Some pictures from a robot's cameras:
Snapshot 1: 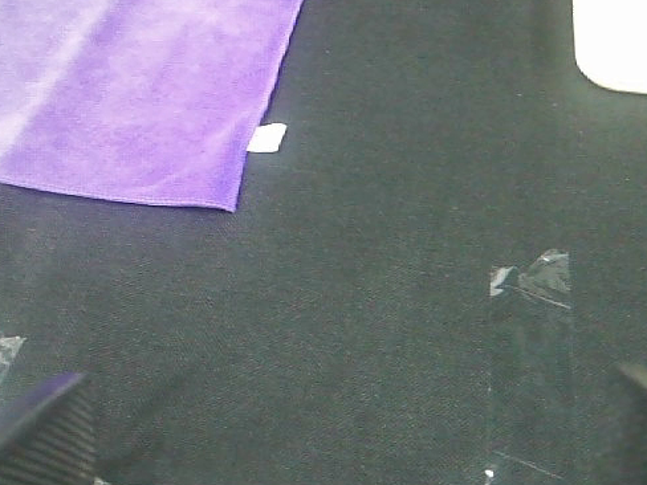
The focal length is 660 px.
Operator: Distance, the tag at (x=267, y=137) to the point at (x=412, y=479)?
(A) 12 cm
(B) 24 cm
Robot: (B)
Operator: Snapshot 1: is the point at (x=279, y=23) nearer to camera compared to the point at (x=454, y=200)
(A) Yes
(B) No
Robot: (B)
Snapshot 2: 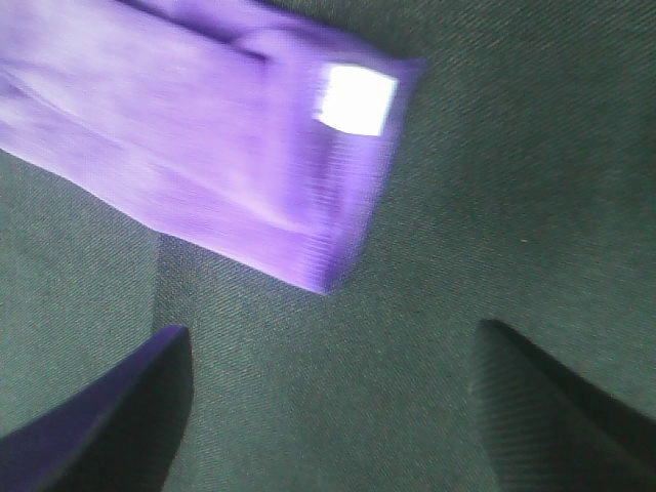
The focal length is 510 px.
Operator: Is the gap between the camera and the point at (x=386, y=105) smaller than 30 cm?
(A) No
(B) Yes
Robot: (B)
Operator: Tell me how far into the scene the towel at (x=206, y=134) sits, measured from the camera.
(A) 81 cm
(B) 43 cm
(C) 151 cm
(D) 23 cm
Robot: (D)
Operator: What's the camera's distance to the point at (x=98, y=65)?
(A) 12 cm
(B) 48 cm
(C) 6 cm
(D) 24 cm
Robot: (D)
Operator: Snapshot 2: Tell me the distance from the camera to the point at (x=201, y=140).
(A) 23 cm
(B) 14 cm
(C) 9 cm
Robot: (A)
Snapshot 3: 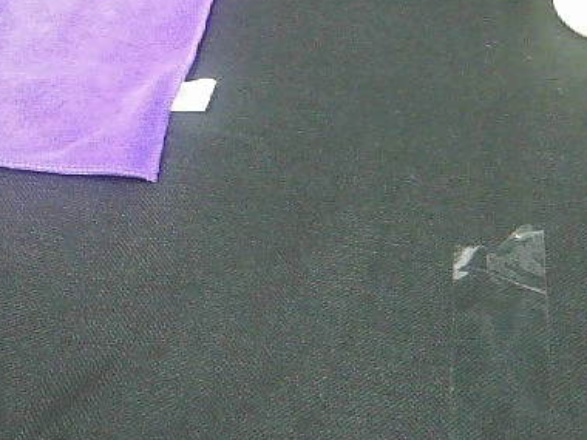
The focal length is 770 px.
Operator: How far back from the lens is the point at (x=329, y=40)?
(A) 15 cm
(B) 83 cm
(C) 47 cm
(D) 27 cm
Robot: (C)
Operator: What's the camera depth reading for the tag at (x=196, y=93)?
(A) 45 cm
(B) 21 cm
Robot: (A)
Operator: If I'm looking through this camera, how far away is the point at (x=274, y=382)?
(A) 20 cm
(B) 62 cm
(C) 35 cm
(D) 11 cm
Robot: (C)
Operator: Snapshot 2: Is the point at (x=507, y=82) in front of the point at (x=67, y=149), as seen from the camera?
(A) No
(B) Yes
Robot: (B)
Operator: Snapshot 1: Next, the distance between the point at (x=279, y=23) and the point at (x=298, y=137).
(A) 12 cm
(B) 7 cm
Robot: (A)
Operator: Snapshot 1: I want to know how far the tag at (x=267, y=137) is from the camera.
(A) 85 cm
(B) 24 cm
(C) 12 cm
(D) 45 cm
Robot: (D)
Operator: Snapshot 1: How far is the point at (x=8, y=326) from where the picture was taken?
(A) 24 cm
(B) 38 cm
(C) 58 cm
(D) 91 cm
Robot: (B)
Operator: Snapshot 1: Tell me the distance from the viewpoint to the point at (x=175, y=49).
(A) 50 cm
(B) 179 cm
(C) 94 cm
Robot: (A)
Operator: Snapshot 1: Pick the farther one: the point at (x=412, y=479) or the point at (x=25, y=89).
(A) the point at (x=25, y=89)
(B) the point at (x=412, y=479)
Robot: (A)
